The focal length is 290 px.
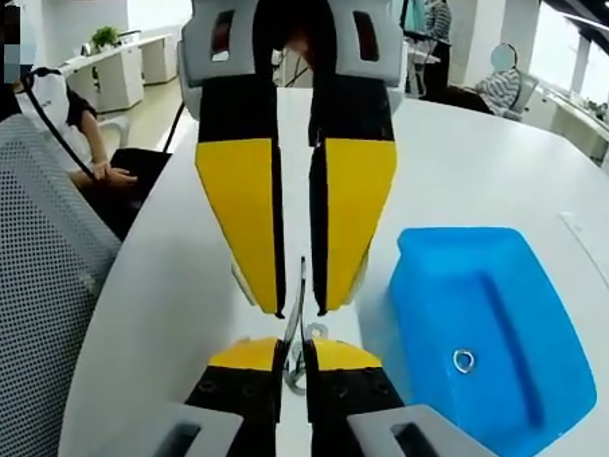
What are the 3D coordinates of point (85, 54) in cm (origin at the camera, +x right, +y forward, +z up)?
(-269.2, 219.4, 208.9)

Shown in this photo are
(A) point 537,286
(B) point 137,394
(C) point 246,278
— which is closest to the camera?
(C) point 246,278

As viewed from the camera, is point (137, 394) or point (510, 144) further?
point (510, 144)

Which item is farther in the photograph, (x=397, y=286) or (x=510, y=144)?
(x=510, y=144)

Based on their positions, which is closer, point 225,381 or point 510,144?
point 225,381

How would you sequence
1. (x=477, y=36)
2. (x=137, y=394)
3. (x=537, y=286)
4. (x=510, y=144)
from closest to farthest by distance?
(x=137, y=394)
(x=537, y=286)
(x=510, y=144)
(x=477, y=36)

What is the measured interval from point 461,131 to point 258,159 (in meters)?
0.579

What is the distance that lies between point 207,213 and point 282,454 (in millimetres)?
219

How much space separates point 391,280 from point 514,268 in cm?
11.2

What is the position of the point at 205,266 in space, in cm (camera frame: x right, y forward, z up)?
(-8.0, 21.8, -3.2)

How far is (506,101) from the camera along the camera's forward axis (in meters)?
1.499

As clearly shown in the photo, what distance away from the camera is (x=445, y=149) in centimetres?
41.7

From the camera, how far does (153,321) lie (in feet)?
0.578

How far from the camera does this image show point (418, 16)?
4.201 ft

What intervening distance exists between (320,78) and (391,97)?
23 mm

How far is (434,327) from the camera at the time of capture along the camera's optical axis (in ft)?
0.451

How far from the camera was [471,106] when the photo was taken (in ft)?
5.402

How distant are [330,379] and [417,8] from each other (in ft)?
6.372

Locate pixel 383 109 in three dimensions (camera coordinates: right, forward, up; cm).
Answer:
(2.3, 7.4, 3.4)

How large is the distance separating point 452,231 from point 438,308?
61 millimetres

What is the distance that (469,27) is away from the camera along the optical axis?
115.28 inches

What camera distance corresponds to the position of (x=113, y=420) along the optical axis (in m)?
0.117

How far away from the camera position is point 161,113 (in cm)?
240.4
